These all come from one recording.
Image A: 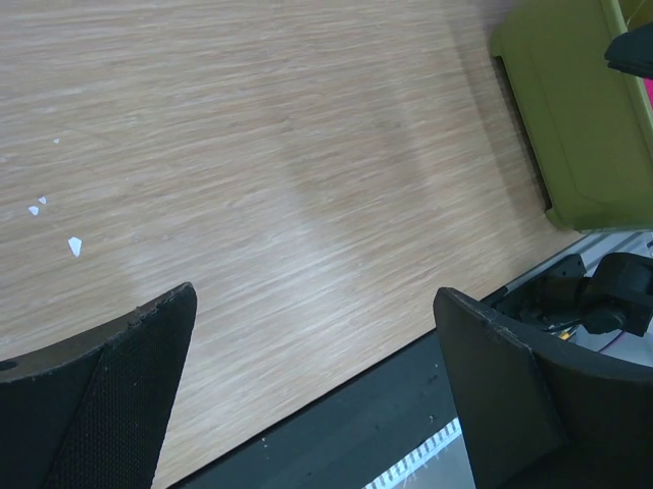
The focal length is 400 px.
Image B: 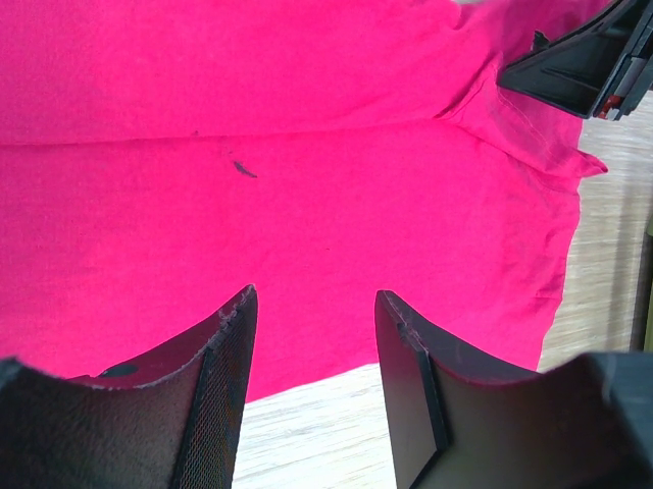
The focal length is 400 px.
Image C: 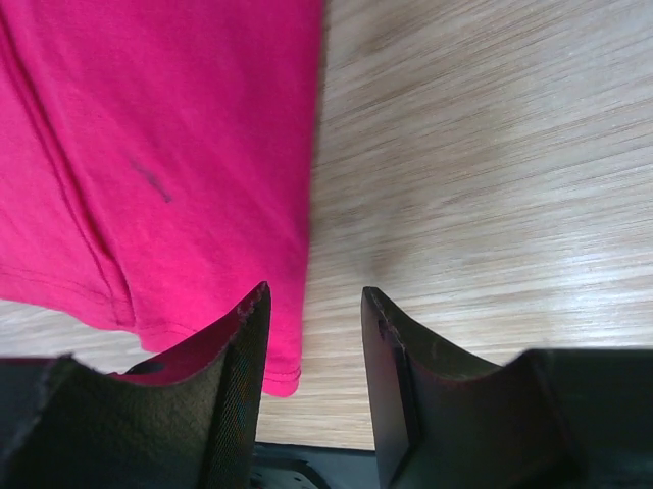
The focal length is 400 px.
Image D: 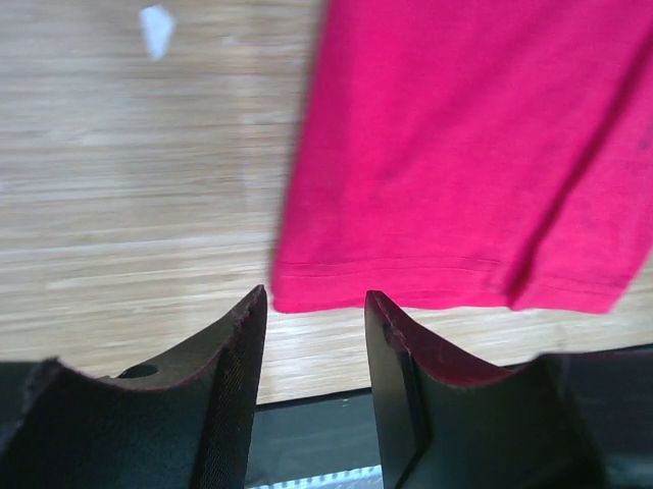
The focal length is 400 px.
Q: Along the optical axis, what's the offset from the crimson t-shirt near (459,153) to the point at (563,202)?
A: 0.029 m
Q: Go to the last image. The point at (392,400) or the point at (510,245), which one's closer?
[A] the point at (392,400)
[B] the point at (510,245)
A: A
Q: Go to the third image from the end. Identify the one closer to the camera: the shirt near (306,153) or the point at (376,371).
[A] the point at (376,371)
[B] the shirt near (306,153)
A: B
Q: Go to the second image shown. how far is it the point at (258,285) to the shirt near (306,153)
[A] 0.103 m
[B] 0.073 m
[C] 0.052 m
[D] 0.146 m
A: A
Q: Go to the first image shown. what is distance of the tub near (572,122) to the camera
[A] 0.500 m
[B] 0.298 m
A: A
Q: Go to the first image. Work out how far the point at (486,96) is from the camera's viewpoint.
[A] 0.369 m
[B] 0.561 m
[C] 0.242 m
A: B
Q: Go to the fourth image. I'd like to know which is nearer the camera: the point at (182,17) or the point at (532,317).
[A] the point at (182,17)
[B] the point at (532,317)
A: A
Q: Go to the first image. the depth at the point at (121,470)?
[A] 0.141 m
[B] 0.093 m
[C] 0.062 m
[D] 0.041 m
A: B
